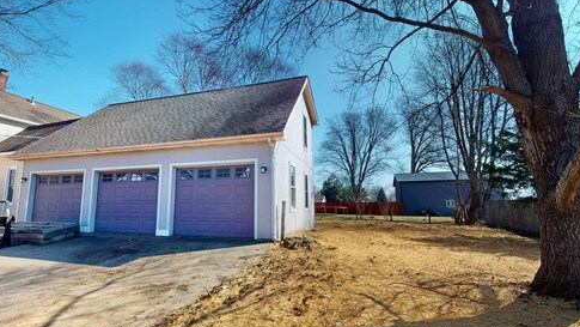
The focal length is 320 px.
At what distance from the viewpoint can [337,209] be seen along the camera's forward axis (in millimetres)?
31616

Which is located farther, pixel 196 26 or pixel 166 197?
pixel 166 197

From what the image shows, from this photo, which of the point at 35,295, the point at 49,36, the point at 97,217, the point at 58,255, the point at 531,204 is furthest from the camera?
the point at 531,204

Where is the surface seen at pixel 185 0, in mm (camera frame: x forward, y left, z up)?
(4200, 1442, 2227)

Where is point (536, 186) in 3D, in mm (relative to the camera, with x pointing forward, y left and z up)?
(4633, -3299, -309)

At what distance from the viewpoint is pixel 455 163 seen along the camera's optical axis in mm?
23180

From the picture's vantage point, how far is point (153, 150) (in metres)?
9.71

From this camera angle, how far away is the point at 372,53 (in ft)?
20.6

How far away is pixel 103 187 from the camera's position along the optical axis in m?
10.2

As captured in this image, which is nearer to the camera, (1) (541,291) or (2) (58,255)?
(1) (541,291)

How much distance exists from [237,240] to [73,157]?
7.07m

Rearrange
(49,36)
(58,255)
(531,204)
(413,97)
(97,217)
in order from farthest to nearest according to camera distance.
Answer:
(531,204) > (97,217) > (413,97) > (58,255) > (49,36)

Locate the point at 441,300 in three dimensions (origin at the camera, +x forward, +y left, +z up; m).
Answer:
(4.15, -1.87, -1.71)

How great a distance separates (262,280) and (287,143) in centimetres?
569

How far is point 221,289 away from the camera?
448 centimetres

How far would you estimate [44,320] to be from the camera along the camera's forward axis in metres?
3.37

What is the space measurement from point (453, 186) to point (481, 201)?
41.9 feet

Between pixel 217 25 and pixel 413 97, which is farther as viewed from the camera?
pixel 413 97

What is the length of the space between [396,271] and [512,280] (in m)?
1.63

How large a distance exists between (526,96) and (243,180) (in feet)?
21.2

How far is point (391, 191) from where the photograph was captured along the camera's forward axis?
179 feet

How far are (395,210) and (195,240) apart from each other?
27.1 metres

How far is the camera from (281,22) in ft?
17.0
